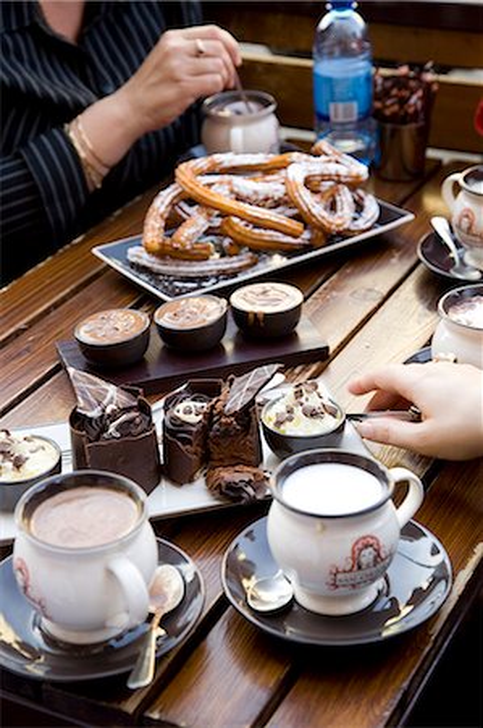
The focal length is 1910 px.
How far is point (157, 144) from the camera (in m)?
1.986
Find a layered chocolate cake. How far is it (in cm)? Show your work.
Pixel: (113, 431)
Opposite edges: (71, 369), (154, 487)
Size in pixels = sqrt((154 - 71)^2 + (487 - 369)^2) = 144 px
Actual size: about 10.0 cm
Depth = focal length * actual size / size in pixels = 1910 * 10.0 / 144 = 132.6 cm
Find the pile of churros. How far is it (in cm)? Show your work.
Pixel: (254, 209)
Opposite edges: (128, 254), (367, 177)
Size in pixels = sqrt((367 - 128)^2 + (254 - 177)^2) = 251 px
Actual size: about 22.3 cm
Depth = focal length * actual size / size in pixels = 1910 * 22.3 / 251 = 169.7 cm
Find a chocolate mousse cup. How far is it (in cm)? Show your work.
Pixel: (188, 429)
Opposite edges: (176, 482), (197, 379)
Size in pixels = sqrt((197 - 176)^2 + (482 - 379)^2) = 105 px
Actual size: about 7.4 cm
Depth = focal length * actual size / size in pixels = 1910 * 7.4 / 105 = 134.6 cm
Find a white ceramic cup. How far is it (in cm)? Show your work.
Pixel: (84, 555)
Opposite edges: (76, 471), (94, 641)
Size in pixels = sqrt((94 - 76)^2 + (641 - 471)^2) = 171 px
Actual size: about 10.5 cm
Depth = focal length * actual size / size in pixels = 1910 * 10.5 / 171 = 117.3 cm
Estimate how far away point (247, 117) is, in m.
1.833
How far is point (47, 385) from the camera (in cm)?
151.2
